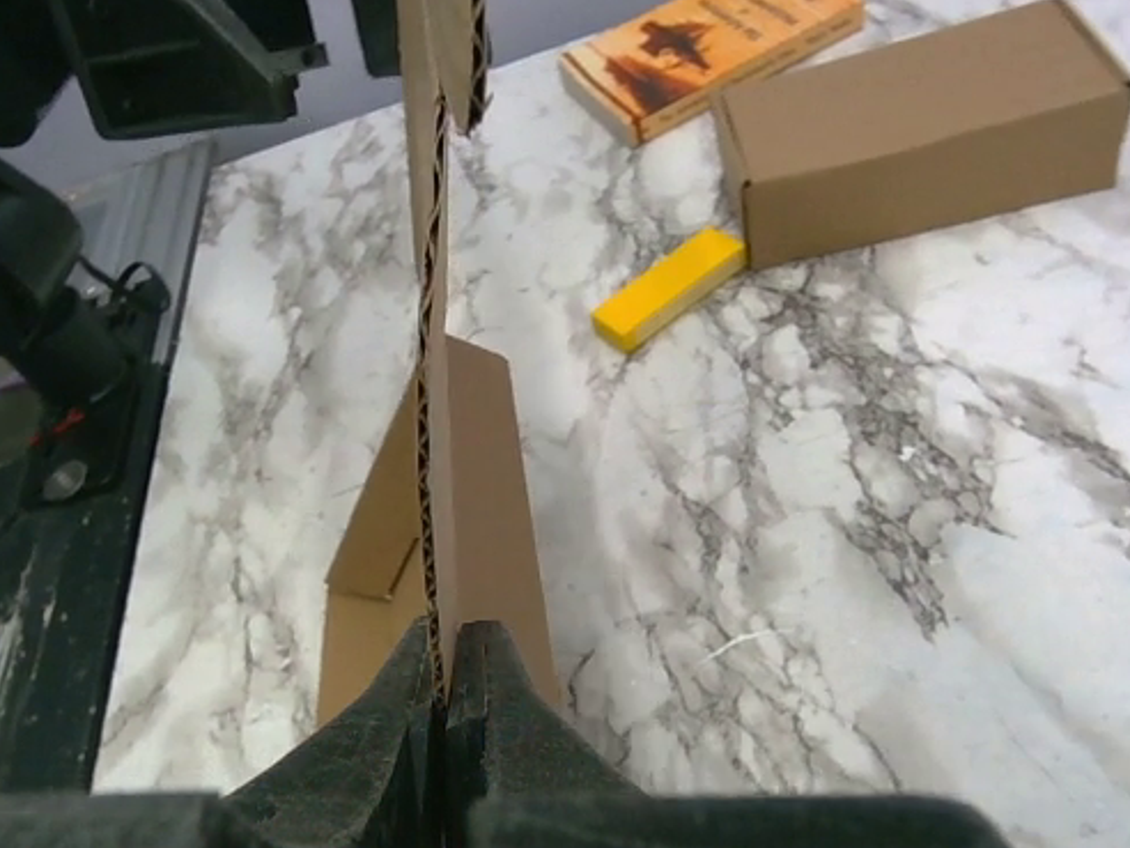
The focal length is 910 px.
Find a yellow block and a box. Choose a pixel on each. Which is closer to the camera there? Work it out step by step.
Yellow block: pixel (680, 279), depth ~ 48.1 cm
Box: pixel (991, 116), depth ~ 42.8 cm
Depths: 42.8 < 48.1
Closer to the camera: box
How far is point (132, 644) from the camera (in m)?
0.468
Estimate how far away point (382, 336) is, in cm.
55.2
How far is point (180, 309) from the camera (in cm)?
63.9
